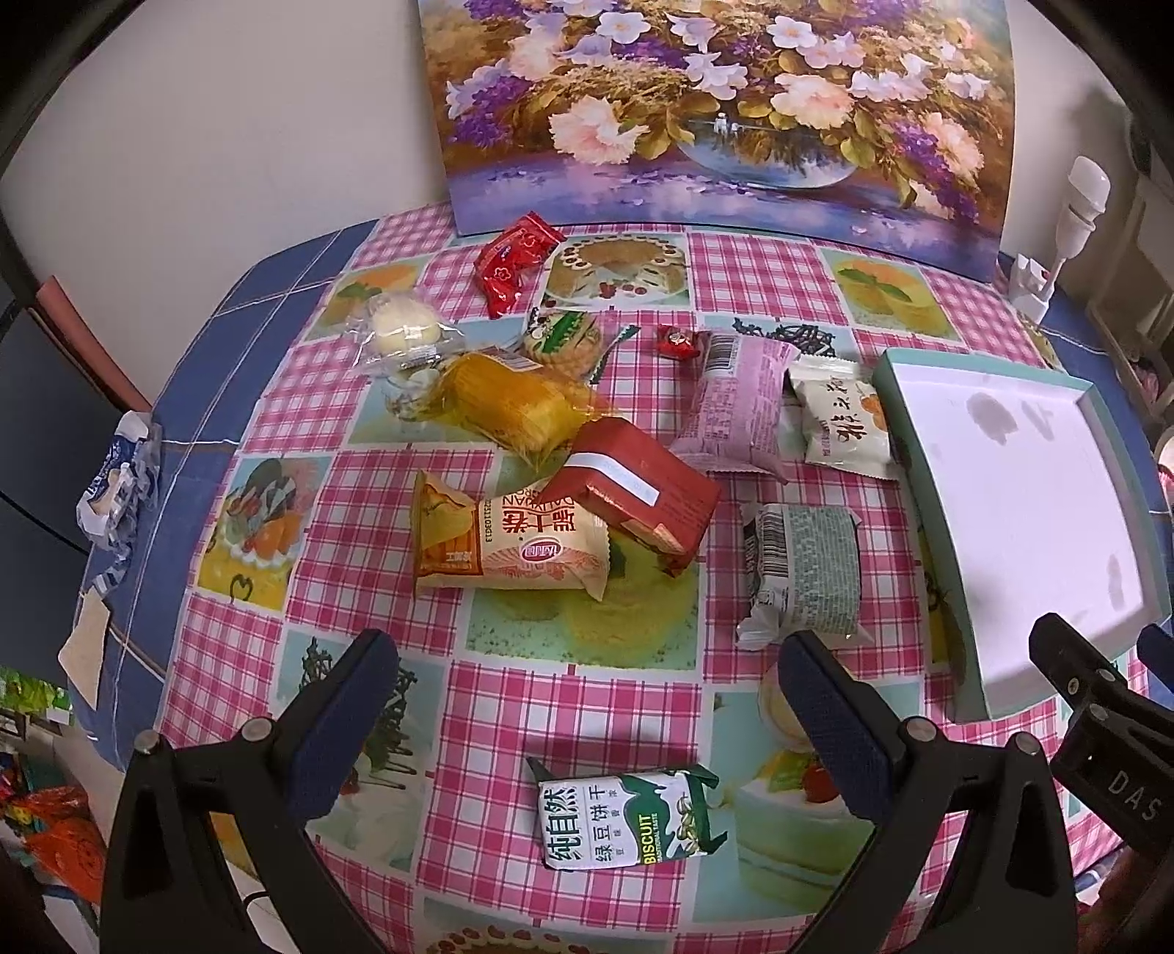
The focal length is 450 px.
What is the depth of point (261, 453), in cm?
29.7
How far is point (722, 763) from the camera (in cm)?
17.1
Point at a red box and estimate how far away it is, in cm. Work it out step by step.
Location: (617, 472)
Endpoints: (570, 454), (706, 527)
Size in the image = √((706 - 570)² + (527 - 454)²) = 154 px
True size ≈ 7.1 cm
Depth = focal length × true size / size in the image = 450 × 7.1 / 154 = 20.7 cm
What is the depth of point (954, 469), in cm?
21.4
